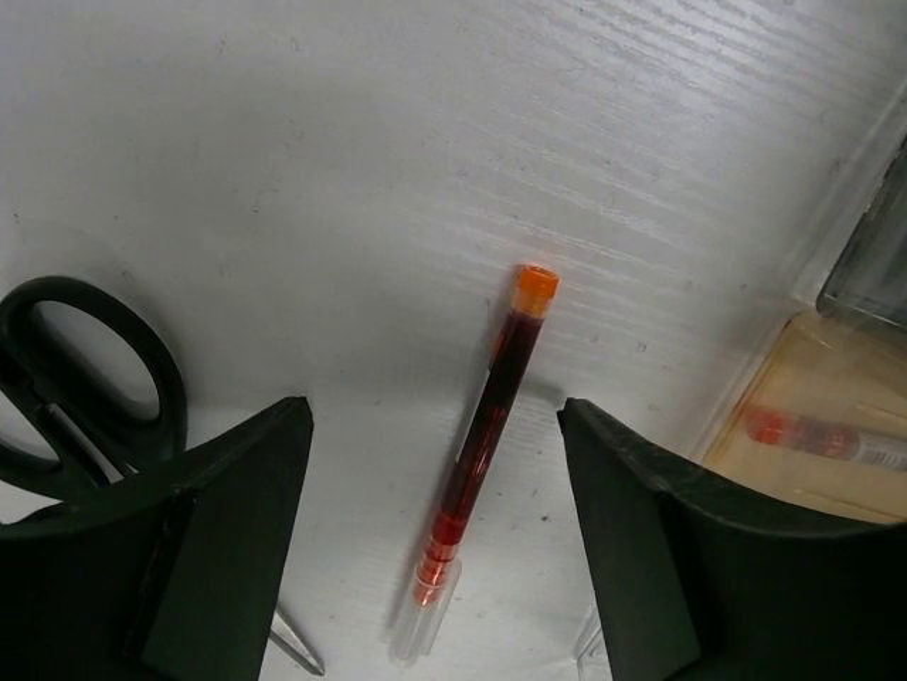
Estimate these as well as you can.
In the left-right direction, how far is the scissors from the fingers (centimetres)? -> 9.4 to the left
